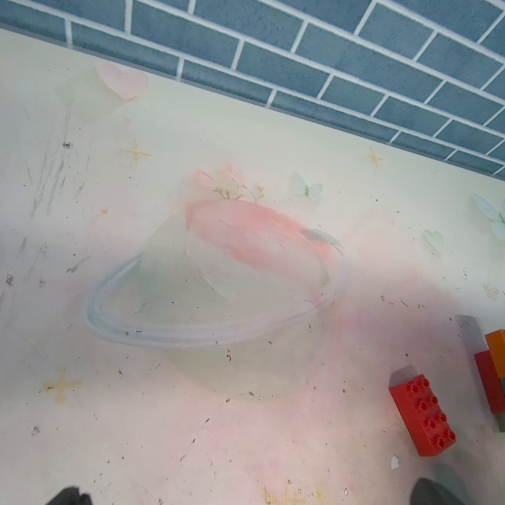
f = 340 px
The blue brick at column 228, row 8 within 40 inches of the fingers' ends? Reply YES or NO.
Answer:
YES.
How far is the small yellow cross at column 64, row 383 displaced sideways from the gripper fingers? Reply in plain English.
Answer:
To be in line with the small yellow cross at column 64, row 383, the fingertips should slide 5.1 inches left.
Along the approach direction, how far must the gripper still advance to reach the small yellow cross at column 64, row 383? Reply in plain English.
Answer:
For the fingertips to be even with the small yellow cross at column 64, row 383, the arm must advance 4.9 inches.
